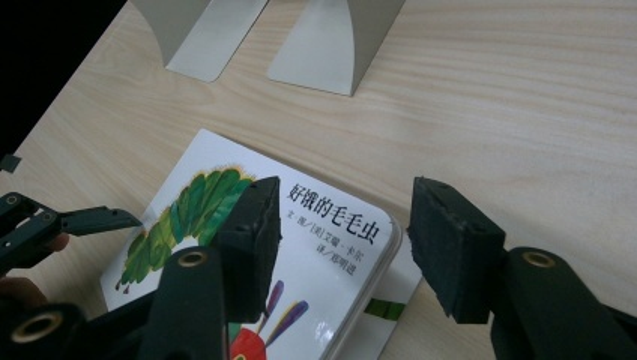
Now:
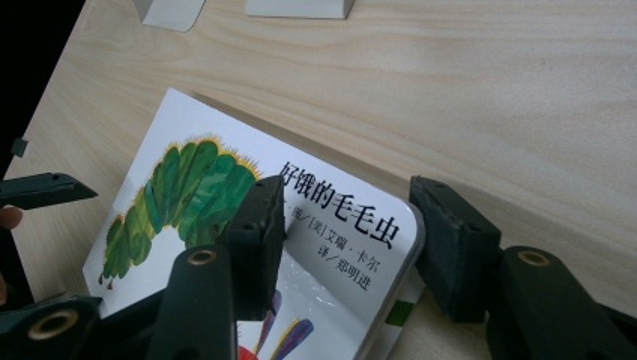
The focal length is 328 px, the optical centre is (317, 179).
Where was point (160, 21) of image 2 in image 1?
[183, 69]
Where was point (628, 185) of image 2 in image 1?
[531, 227]
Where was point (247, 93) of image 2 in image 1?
[267, 141]
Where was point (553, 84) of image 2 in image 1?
[490, 161]
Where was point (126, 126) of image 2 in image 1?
[144, 155]
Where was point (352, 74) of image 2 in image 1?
[355, 137]
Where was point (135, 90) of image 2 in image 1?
[155, 125]
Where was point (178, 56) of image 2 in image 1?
[201, 101]
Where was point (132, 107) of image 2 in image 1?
[151, 139]
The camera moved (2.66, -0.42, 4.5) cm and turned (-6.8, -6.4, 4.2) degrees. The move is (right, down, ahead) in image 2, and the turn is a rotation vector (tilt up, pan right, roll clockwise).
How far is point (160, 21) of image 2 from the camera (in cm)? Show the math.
Same point in image 1: (183, 69)
Lens distortion: small
With the camera's turn undone = (183, 69) rotated by (6.8, 6.4, -4.2) degrees = (210, 38)
Parallax in x = 210 − 160 = 50 px
Pixels from centre = 210 − 317 = -107 px
Depth = (focal length × move right − pixels from centre × move ahead) ÷ parallax = (328 × 2.66 − (-107) × 4.5) ÷ 50 = (872.48 − (-481.5)) ÷ 50 = 1353.98 ÷ 50 = 27.1 cm
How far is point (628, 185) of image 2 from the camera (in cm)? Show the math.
Same point in image 1: (531, 227)
Lens distortion: small
With the camera's turn undone = (531, 227) rotated by (6.8, 6.4, -4.2) degrees = (587, 172)
Parallax in x = 587 − 628 = -41 px
Pixels from centre = 587 − 317 = 270 px
Depth = (focal length × move right − pixels from centre × move ahead) ÷ parallax = (328 × 2.66 − 270 × 4.5) ÷ (-41) = (872.48 − 1215) ÷ (-41) = -342.52 ÷ (-41) = 8.4 cm
